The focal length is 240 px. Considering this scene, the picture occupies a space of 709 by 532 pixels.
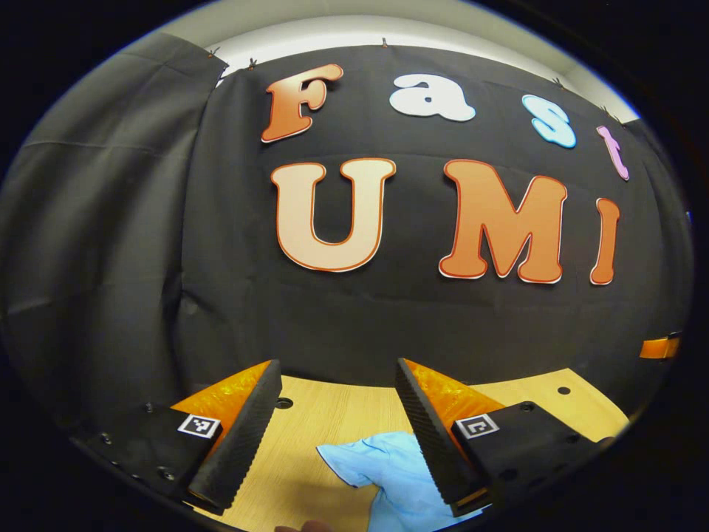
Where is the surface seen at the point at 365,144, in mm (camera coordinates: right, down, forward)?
(33, -363, 548)

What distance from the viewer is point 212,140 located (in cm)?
54.6

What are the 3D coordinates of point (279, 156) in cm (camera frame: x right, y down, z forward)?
(-21.5, -36.9, 60.3)

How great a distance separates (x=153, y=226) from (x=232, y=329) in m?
0.404

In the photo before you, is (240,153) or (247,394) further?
(240,153)

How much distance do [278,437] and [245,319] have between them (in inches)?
15.64

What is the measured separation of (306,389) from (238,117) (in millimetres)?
1006

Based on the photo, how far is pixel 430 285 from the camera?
54.3cm

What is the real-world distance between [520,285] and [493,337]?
0.562 feet

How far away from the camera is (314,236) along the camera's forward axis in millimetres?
584

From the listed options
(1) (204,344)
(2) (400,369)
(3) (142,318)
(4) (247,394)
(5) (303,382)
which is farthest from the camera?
(5) (303,382)

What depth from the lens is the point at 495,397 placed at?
0.498 meters

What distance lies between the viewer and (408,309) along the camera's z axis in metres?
0.565

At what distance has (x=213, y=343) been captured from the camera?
56.5 cm

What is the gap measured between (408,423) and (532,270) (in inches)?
20.81

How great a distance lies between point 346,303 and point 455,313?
281 mm

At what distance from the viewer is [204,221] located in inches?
22.02

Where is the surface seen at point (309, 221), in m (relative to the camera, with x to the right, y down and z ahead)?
(-0.115, -0.130, 0.585)

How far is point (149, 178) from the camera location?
42.0 centimetres

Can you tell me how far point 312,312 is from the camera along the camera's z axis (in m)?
0.614

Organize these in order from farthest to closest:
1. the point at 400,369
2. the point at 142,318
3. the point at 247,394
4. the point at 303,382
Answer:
the point at 303,382
the point at 142,318
the point at 400,369
the point at 247,394

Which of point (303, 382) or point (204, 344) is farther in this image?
point (303, 382)

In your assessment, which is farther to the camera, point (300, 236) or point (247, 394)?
point (300, 236)
